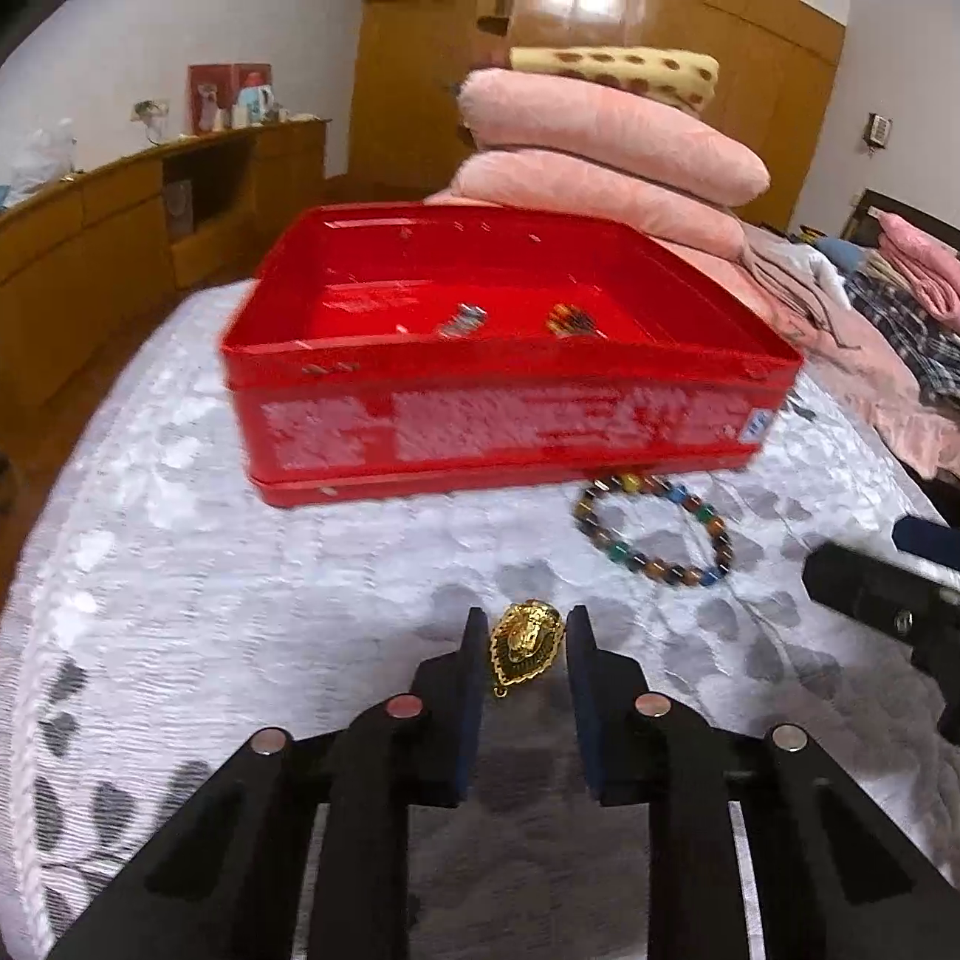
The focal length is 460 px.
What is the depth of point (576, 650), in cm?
10.3
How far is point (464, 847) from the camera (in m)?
0.09
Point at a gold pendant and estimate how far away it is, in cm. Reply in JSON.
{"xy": [525, 647], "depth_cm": 12.3}
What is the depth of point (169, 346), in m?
0.22
